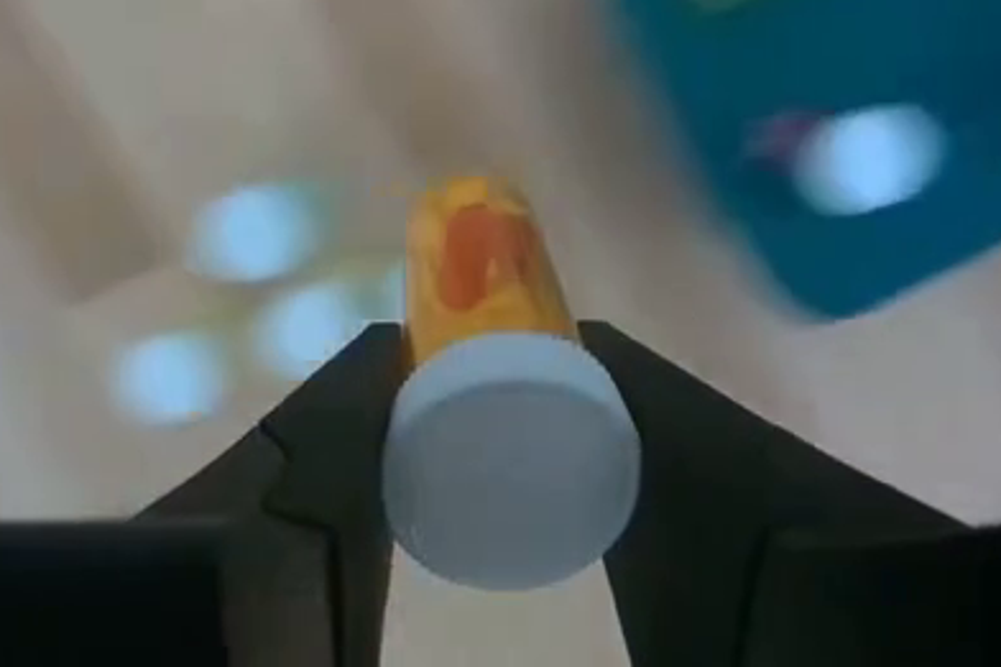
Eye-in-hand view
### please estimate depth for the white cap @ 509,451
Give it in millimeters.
76

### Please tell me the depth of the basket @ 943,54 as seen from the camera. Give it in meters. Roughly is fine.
0.27

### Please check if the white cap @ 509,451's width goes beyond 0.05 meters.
No.

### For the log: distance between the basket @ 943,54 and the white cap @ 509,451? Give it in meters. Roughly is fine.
0.27

